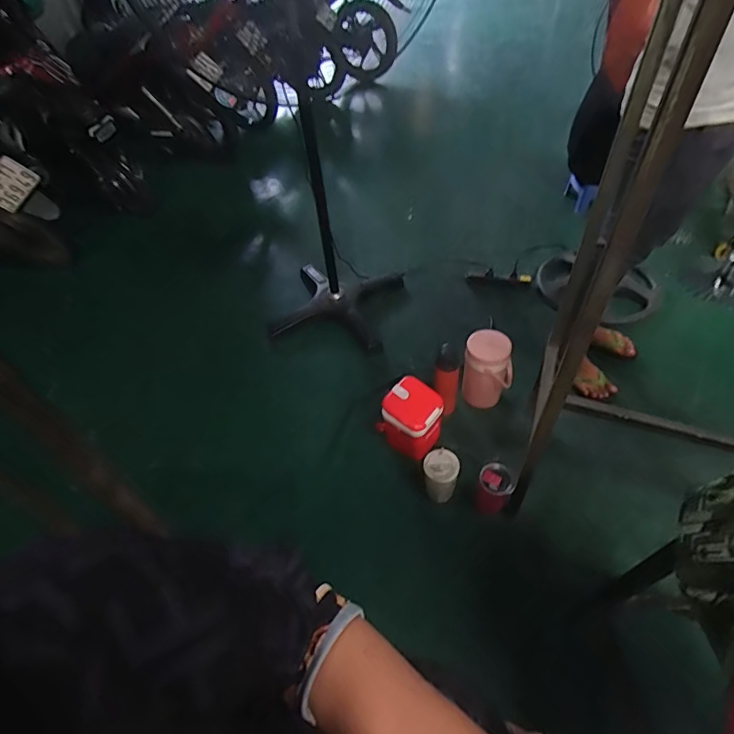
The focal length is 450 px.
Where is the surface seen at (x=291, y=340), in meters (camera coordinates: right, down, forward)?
(-0.325, -0.113, 1.934)

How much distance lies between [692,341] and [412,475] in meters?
1.220

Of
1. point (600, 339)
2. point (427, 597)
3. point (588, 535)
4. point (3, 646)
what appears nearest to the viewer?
point (3, 646)

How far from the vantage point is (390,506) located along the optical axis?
1.530 metres

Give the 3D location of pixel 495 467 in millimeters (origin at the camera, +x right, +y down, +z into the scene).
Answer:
(354, 276, 1242)

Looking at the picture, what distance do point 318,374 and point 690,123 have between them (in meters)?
1.359

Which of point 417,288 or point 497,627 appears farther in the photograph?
point 417,288

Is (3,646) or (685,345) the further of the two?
(685,345)

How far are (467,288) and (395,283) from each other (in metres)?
0.333

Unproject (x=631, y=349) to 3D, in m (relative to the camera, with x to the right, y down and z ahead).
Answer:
(1.023, -0.067, 1.747)

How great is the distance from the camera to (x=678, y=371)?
1744 millimetres

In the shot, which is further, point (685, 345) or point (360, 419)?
point (685, 345)

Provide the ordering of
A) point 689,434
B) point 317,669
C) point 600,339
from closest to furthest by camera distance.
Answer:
point 317,669
point 689,434
point 600,339

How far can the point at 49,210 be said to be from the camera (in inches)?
71.73

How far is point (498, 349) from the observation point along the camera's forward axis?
1431 millimetres

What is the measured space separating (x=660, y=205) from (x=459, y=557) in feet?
3.675

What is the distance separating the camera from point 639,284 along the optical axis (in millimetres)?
2096

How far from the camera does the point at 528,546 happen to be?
4.455 feet

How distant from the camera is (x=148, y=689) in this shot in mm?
167

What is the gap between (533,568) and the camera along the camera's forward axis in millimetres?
1328

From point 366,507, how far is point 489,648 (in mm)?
542

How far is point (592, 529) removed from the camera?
128.1cm

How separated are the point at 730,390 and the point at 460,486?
1.061 metres
